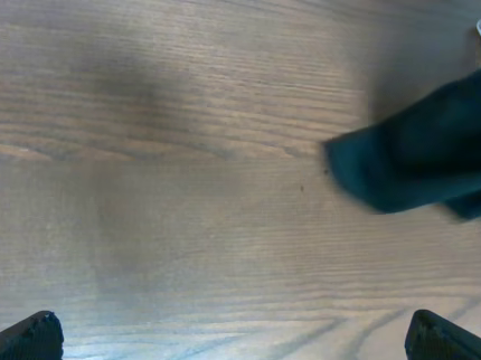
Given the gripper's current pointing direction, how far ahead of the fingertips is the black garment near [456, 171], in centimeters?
Looks like 28.4 centimeters.
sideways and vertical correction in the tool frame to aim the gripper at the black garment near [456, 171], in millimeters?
The alignment correction needed for the black garment near [456, 171] in the end effector's frame is 241 millimeters right and 66 millimeters down.
